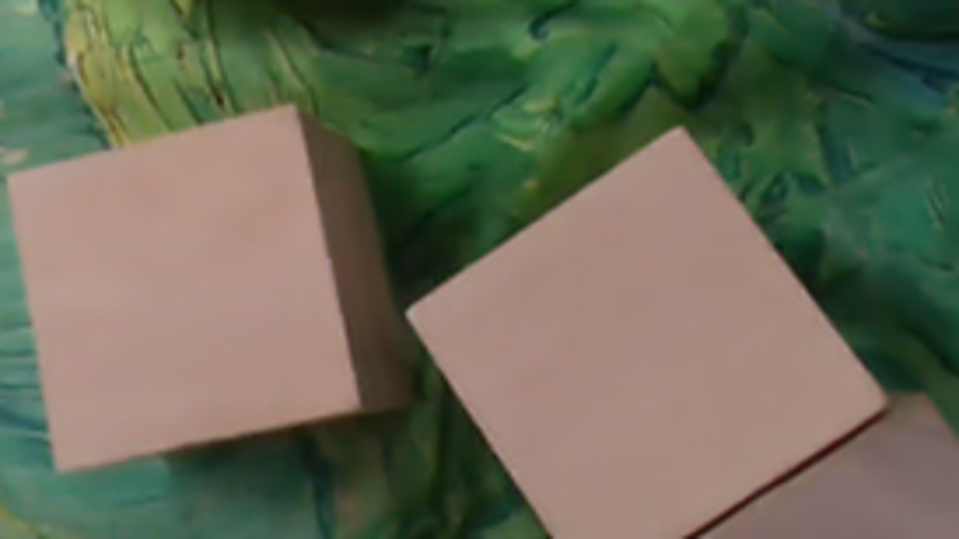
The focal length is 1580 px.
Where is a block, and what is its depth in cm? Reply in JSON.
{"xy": [652, 369], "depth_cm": 27.4}
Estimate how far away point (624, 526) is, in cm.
27.2
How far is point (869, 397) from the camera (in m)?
0.27
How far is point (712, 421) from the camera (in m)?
0.27
